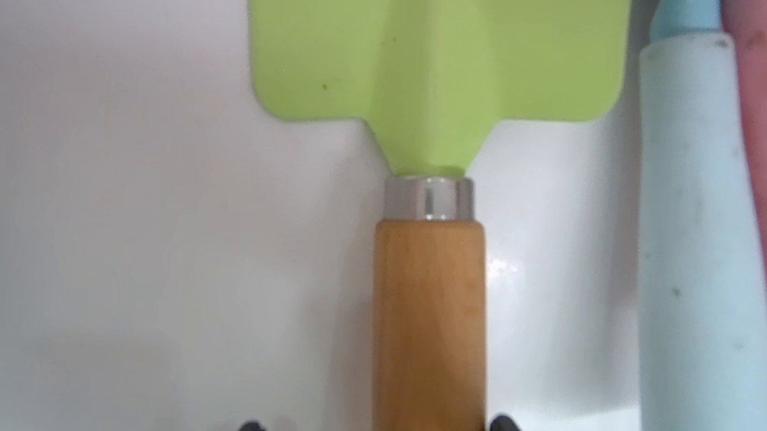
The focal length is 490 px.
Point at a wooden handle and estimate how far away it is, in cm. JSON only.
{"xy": [430, 257], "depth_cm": 8.7}
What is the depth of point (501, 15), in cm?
9.7
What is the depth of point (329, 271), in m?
0.109
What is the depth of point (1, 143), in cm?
9.4
